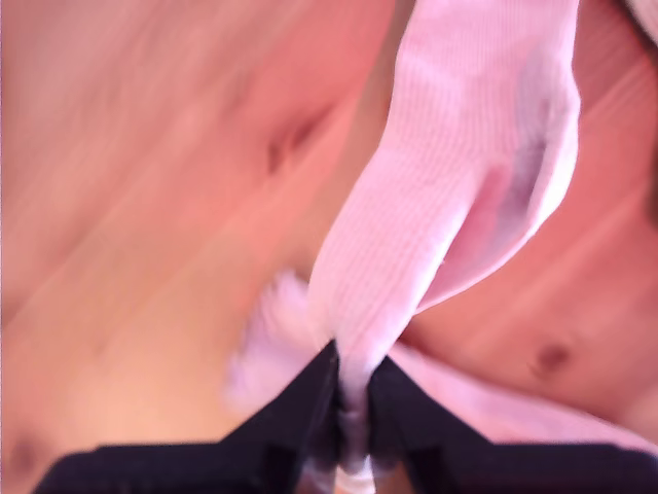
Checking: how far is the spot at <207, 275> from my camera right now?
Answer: 24.8 cm
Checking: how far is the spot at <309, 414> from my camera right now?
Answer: 9.0 cm
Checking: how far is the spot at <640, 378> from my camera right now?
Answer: 25.2 cm
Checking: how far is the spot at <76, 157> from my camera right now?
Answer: 24.0 cm
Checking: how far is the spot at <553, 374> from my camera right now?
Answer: 25.3 cm
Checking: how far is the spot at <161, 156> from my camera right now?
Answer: 24.0 cm
